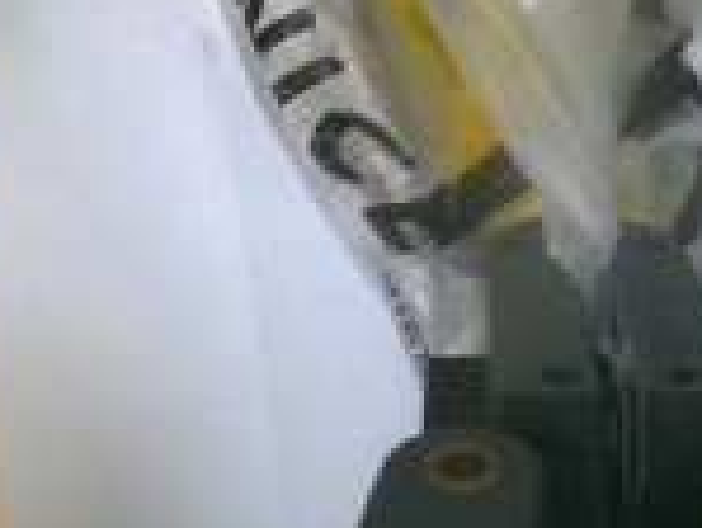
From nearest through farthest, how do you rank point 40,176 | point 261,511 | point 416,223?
point 416,223 < point 261,511 < point 40,176

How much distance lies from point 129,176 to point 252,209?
0.018m

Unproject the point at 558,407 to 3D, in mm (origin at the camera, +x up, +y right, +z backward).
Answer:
(-10, 15, -73)

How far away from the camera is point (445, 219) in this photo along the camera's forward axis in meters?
0.097

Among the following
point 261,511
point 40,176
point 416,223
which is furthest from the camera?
point 40,176

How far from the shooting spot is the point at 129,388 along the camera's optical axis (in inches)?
5.09

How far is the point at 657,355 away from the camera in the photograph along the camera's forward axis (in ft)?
0.248

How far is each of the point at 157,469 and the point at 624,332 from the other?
2.56 inches

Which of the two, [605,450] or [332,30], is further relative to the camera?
[332,30]

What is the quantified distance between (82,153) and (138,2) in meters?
0.027

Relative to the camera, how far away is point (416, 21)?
10.0cm

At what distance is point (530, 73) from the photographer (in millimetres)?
94

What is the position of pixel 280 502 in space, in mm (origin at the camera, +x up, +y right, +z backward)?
(-27, -8, -120)

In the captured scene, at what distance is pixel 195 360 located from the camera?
13.0cm

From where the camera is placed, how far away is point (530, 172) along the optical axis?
94mm

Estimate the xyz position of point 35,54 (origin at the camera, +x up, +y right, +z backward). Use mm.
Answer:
(31, -46, -156)

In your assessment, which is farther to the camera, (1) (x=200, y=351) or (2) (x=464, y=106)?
(1) (x=200, y=351)

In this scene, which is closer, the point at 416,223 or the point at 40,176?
the point at 416,223

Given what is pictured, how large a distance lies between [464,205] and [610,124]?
0.016m

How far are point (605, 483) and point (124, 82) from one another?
0.100 meters

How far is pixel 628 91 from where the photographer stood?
0.308ft

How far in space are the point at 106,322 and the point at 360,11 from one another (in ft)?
0.176

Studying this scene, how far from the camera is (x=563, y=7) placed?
9.4 centimetres
